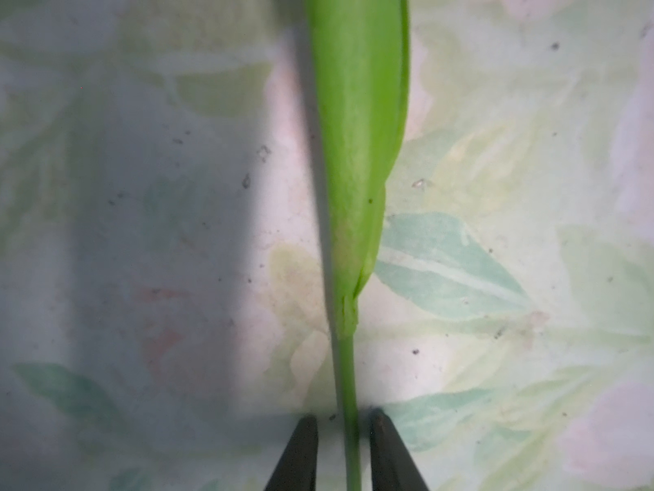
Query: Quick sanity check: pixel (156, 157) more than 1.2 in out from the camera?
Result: yes
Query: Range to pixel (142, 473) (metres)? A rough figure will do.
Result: about 0.10 m
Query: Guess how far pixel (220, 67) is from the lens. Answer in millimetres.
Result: about 67 mm
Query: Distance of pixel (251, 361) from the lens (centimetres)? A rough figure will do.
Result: about 9 cm
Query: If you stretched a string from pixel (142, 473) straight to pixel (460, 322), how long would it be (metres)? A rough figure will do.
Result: about 0.12 m
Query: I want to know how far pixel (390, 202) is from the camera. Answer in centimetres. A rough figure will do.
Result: about 7 cm
